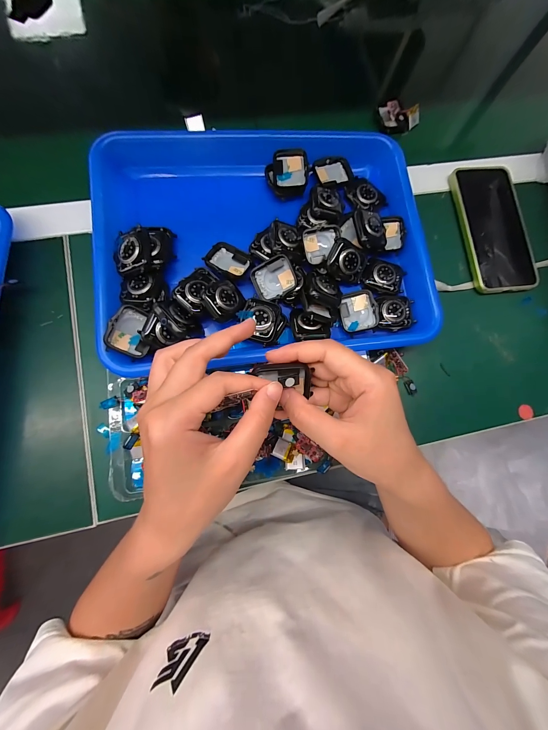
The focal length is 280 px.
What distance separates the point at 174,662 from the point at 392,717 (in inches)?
5.00

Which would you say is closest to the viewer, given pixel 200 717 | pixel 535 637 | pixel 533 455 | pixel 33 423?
pixel 200 717

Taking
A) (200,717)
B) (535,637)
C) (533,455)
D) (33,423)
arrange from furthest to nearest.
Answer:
(533,455), (33,423), (535,637), (200,717)

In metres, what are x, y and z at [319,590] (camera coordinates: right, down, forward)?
(0.035, 0.173, 0.214)

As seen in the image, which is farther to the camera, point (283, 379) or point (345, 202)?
point (345, 202)

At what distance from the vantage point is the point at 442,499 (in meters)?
0.23

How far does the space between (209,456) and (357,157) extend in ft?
1.22

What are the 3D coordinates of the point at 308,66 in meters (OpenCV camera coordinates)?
(0.123, -1.050, 0.981)

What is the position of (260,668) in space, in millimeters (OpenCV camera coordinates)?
(-8, 184, 169)

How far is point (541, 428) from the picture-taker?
55.2 cm

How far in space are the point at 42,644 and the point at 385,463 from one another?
30.6 centimetres

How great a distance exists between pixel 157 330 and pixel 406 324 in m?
0.24

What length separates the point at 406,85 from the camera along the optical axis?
55.35 inches

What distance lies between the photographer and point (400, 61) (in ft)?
4.34

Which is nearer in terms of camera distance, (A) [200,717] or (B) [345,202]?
(A) [200,717]

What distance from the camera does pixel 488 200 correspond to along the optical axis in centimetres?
42.5

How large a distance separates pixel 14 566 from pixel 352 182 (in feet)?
4.31

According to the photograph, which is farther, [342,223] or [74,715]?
[342,223]

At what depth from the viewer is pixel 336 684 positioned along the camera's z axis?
0.16 meters

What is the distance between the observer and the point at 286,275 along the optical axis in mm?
277

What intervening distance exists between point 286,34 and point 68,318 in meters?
1.14

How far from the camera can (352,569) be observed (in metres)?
0.23

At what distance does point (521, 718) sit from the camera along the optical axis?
0.447 ft
